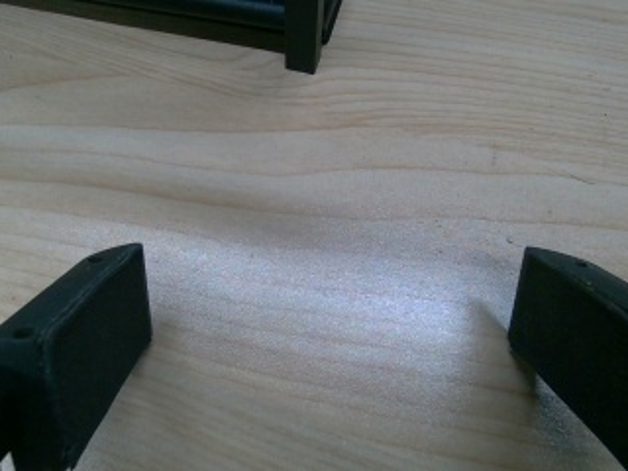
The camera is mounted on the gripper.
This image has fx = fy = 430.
depth from camera for point (607, 407)
Use inches. 2.9 inches.
How far off is point (61, 301) from whoever took this picture (inches)? 2.7 inches.
Measured from the camera, is point (605, 328) farther than point (462, 366)? Write 1 for yes and 0 for no. 0
Checking: how far is point (173, 150) from my camera right now (inches)? 6.1 inches.
From where this photo was taken, how far away is point (106, 281) (inches)? 3.0 inches.
